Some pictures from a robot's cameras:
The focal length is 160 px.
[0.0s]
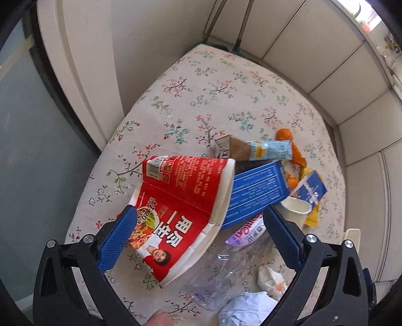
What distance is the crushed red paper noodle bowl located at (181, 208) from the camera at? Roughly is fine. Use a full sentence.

Measured from the camera, the crushed red paper noodle bowl located at (181, 208) is 6 inches away.

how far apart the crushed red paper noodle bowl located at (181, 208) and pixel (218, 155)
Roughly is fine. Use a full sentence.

Measured point to point, the crushed red paper noodle bowl located at (181, 208) and pixel (218, 155) are 4 inches apart.

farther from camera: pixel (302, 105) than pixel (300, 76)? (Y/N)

N.

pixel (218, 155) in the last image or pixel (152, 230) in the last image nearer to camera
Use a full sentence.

Depth-wise, of pixel (218, 155) in the last image and pixel (152, 230) in the last image, the nearer is pixel (152, 230) in the last image.

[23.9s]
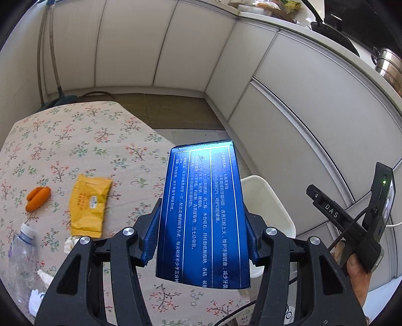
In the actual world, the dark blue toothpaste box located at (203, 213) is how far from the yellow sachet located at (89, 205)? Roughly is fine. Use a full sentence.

The distance of the dark blue toothpaste box located at (203, 213) from the yellow sachet located at (89, 205) is about 9 inches.

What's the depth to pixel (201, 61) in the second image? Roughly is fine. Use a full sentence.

In camera coordinates, pixel (201, 61) in the second image has a depth of 35 inches.

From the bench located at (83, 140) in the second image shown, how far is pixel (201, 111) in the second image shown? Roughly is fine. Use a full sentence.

Measured point to point, the bench located at (83, 140) in the second image shown and pixel (201, 111) in the second image shown are 34 inches apart.

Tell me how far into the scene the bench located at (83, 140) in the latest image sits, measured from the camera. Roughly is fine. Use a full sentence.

Measured from the camera, the bench located at (83, 140) in the latest image is 12 inches away.

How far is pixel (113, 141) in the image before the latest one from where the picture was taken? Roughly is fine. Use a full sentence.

The camera is separated from pixel (113, 141) in the image before the latest one by 8 inches.

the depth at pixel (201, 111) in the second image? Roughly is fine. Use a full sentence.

The distance from the camera to pixel (201, 111) in the second image is 41 inches.

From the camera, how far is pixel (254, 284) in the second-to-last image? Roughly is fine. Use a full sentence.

Looking through the camera, pixel (254, 284) in the second-to-last image is about 8 inches away.

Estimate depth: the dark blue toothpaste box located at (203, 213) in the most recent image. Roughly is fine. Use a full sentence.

The dark blue toothpaste box located at (203, 213) in the most recent image appears at a camera distance of 4 inches.

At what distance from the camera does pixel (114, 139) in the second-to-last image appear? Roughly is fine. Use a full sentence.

Seen from the camera, pixel (114, 139) in the second-to-last image lies at a depth of 8 inches.

